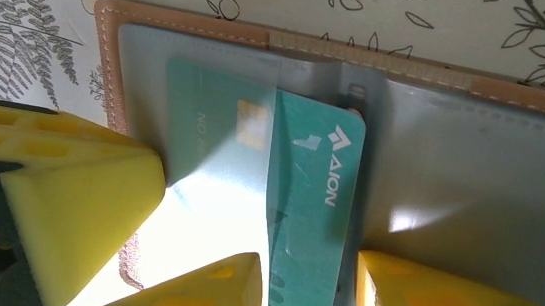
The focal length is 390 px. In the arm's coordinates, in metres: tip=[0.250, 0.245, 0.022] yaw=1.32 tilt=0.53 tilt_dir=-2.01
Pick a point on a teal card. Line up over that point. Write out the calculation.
Teal card: at (306, 213)
Going straight down, the gripper lands at: (312, 266)
Error right in the image ≈ -0.001 m
Error up in the image ≈ 0.015 m
Image right, in the arm's axes = (cos(yaw), sin(yaw)) = (cos(1.32), sin(1.32)) = (0.248, 0.969)
Image up, in the arm's axes = (-sin(yaw), cos(yaw)) = (-0.969, 0.248)
Move = error right × image right + error up × image up = -0.001 × (0.248, 0.969) + 0.015 × (-0.969, 0.248) = (-0.015, 0.003) m
Target = tip + move = (0.250, 0.245) + (-0.015, 0.003) = (0.235, 0.248) m
Distance to move = √((-0.015)² + 0.003²) = 0.015 m
Lined up before moving (within 0.02 m)? 0.015 < 0.02, so yes
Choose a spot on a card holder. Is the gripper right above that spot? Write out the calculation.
Card holder: at (461, 183)
Going straight down, the gripper lands at: (312, 266)
Error right in the image ≈ 0.030 m
Error up in the image ≈ 0.027 m
Image right, in the arm's axes = (cos(yaw), sin(yaw)) = (cos(1.32), sin(1.32)) = (0.248, 0.969)
Image up, in the arm's axes = (-sin(yaw), cos(yaw)) = (-0.969, 0.248)
Move = error right × image right + error up × image up = 0.030 × (0.248, 0.969) + 0.027 × (-0.969, 0.248) = (-0.019, 0.036) m
Target = tip + move = (0.250, 0.245) + (-0.019, 0.036) = (0.231, 0.281) m
Distance to move = √((-0.019)² + 0.036²) = 0.041 m
Lined up (within 0.02 m)? 0.041 ≥ 0.02, so no
